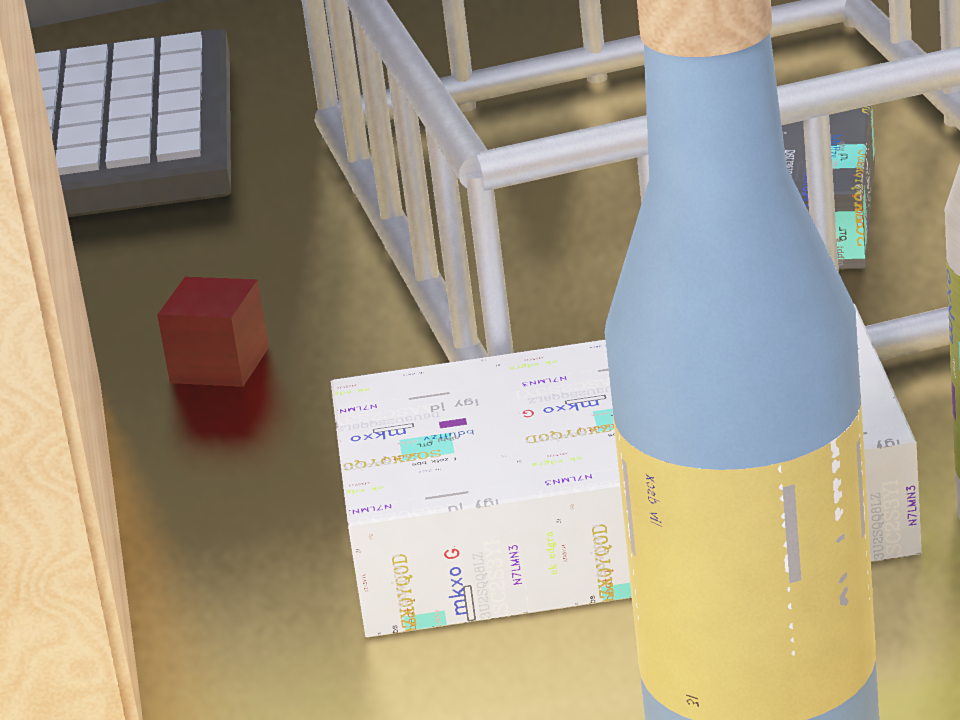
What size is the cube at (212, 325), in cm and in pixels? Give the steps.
Physical size: about 3.6 cm
Opposite edges: (210, 384), (215, 278)
Apparent size = sqrt((215 - 210)^2 + (384 - 278)^2) = 106 px
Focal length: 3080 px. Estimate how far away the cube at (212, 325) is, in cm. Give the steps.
Depth = focal length * physical size / apparent size = 3080 * 3.6 / 106 = 104.6 cm
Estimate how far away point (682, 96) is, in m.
0.693
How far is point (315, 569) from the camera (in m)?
0.917
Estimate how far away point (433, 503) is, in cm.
86.7
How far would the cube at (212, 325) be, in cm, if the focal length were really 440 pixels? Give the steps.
Depth = focal length * physical size / apparent size = 440 * 3.6 / 106 = 14.9 cm
